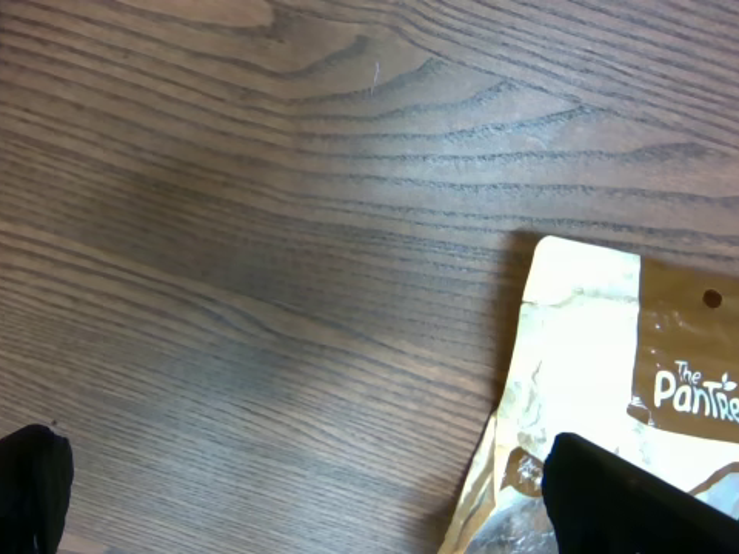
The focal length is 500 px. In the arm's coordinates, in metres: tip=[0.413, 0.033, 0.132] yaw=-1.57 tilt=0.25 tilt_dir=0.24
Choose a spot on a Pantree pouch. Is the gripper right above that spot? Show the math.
Pantree pouch: at (650, 371)
Spot straight below the gripper: (319, 287)
Error right in the picture ≈ 0.130 m
Error up in the picture ≈ -0.020 m
Picture right, in the arm's axes = (cos(yaw), sin(yaw)) = (cos(-1.57), sin(-1.57)) = (0.001, -1.000)
Picture up, in the arm's axes = (-sin(yaw), cos(yaw)) = (1.000, 0.001)
Move = error right · picture right + error up · picture up = 0.130 · (0.001, -1.000) + (-0.020) · (1.000, 0.001) = (-0.020, -0.130) m
Target = tip + move = (0.413, 0.033) + (-0.020, -0.130) = (0.393, -0.097) m
Length of the move = √((-0.020)² + (-0.130)²) = 0.132 m
Lined up (within 0.02 m)? 0.132 ≥ 0.02, so no
